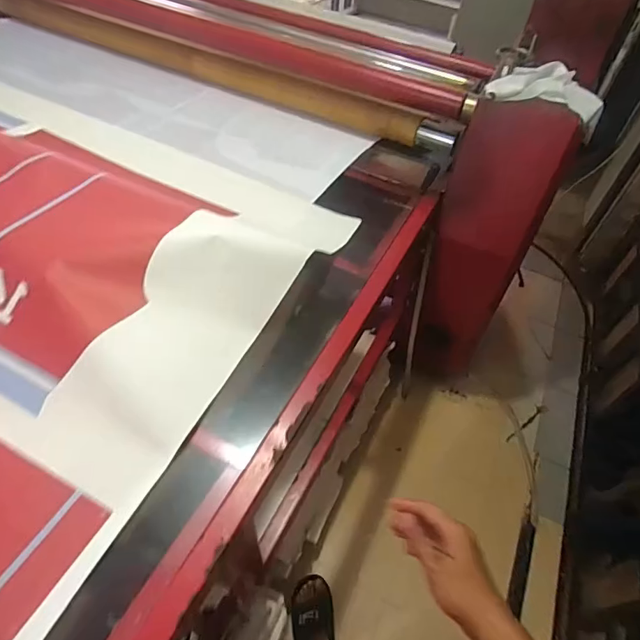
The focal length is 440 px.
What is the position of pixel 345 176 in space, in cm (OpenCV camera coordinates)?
(7.4, -40.9, 123.3)

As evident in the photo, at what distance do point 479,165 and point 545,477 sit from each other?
114.9 centimetres

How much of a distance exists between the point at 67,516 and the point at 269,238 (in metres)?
0.55

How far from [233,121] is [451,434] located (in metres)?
1.42

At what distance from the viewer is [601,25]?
1.06 meters

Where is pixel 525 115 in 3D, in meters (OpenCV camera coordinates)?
(0.505, -0.502, 1.043)

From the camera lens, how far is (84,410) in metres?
0.76

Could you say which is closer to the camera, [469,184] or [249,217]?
[249,217]

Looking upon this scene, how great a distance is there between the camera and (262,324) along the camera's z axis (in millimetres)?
845

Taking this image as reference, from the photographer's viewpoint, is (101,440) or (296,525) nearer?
(101,440)

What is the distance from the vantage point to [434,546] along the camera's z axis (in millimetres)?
464

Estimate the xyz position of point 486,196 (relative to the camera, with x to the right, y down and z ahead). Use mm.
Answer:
(464, -344, 1194)

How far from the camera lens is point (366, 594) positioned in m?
1.36

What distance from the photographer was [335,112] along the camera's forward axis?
1451mm

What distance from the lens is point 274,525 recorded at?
1.07 meters

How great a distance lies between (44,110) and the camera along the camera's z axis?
1.39m

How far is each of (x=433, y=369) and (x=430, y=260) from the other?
657 mm

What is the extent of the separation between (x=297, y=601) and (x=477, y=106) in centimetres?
143.7

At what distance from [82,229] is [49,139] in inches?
25.75

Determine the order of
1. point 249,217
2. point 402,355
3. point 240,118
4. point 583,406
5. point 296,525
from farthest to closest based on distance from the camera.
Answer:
point 583,406, point 402,355, point 240,118, point 296,525, point 249,217

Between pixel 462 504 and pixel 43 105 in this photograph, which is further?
pixel 462 504

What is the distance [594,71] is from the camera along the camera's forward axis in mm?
1151

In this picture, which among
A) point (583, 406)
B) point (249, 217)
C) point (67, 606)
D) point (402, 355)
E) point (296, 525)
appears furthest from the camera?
point (583, 406)
